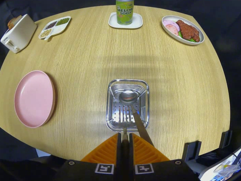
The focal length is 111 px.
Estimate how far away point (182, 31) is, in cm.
33.1
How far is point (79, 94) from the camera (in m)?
0.286
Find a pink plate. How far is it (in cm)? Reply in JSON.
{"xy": [34, 98], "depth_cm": 27.3}
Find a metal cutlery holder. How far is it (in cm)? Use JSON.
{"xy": [112, 99], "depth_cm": 26.7}
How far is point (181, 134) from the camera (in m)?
0.251
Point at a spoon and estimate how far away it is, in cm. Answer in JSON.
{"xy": [128, 96], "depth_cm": 26.9}
